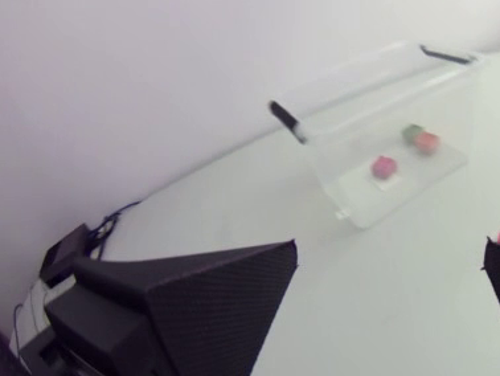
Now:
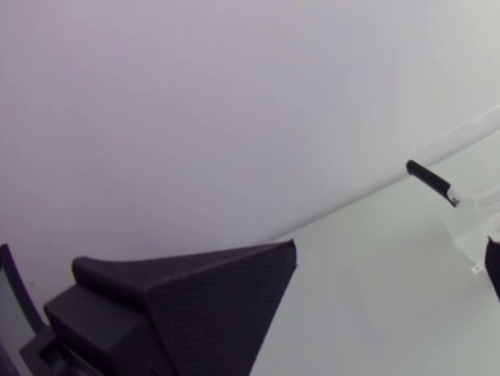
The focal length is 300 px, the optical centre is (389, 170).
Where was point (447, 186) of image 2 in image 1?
[295, 122]
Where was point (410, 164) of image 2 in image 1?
[273, 105]
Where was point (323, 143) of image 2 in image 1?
[207, 90]
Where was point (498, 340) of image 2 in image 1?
[357, 288]
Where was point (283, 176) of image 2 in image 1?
[169, 124]
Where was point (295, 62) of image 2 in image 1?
[187, 8]
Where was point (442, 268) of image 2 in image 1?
[309, 214]
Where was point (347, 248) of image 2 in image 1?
[224, 195]
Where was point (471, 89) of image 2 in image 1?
[361, 40]
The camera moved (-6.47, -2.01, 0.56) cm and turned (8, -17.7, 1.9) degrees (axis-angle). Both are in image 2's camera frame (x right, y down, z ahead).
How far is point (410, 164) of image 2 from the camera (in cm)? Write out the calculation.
Same point in image 1: (273, 105)
Lens distortion: too large to triangulate
Depth ≈ 39.5 cm
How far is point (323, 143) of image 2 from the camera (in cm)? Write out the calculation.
Same point in image 1: (207, 90)
Lens distortion: too large to triangulate
Depth ≈ 68.0 cm
